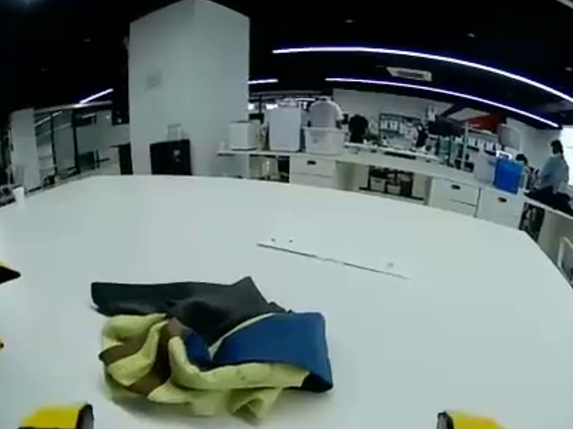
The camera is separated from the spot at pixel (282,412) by 0.218 meters.
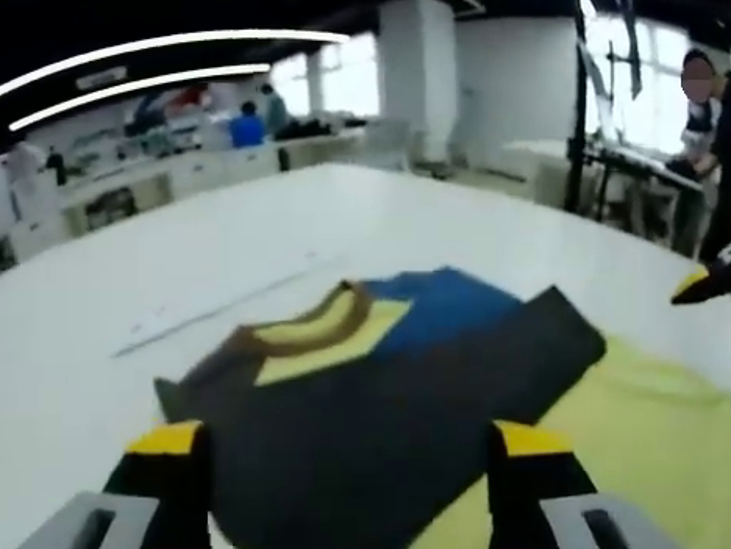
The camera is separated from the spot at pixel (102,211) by 3.152 meters.
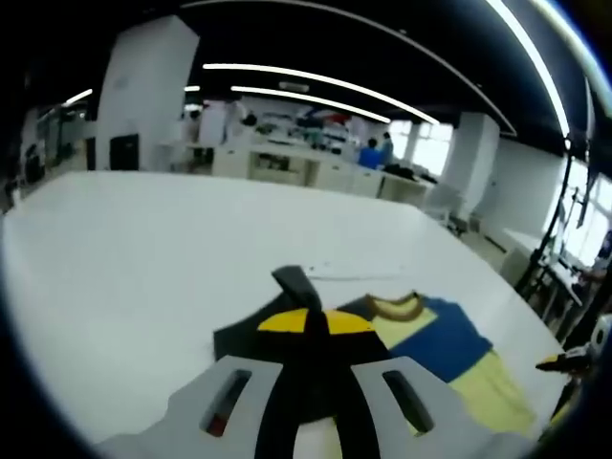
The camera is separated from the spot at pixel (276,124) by 5.543 meters.
